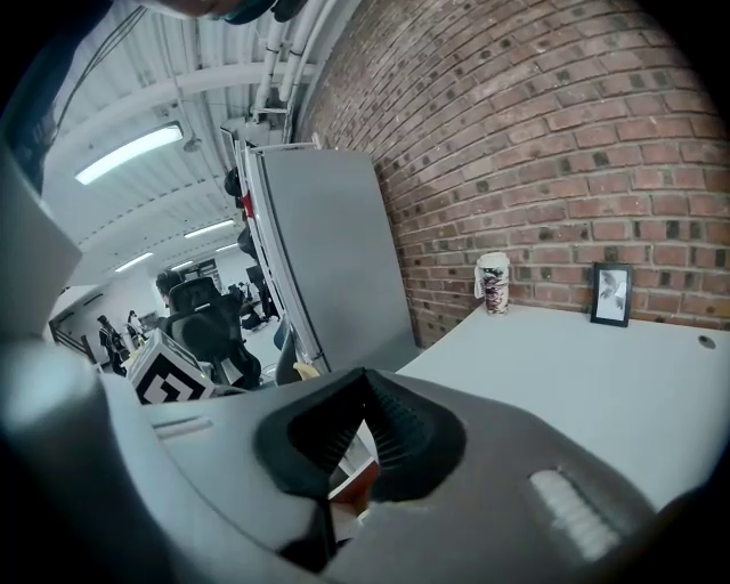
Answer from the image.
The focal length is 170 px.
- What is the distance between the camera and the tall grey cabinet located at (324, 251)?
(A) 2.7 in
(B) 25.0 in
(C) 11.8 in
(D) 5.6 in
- (B)
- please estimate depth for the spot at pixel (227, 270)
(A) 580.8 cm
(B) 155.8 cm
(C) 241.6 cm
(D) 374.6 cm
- (D)
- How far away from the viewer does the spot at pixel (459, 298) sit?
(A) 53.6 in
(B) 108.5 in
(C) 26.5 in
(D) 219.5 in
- (C)
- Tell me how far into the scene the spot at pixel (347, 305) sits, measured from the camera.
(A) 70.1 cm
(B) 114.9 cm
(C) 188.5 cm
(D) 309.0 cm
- (A)
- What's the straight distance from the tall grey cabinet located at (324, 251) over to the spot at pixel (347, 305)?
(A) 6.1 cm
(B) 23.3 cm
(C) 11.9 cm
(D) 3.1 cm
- (B)
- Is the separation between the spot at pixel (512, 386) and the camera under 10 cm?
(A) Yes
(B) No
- (B)
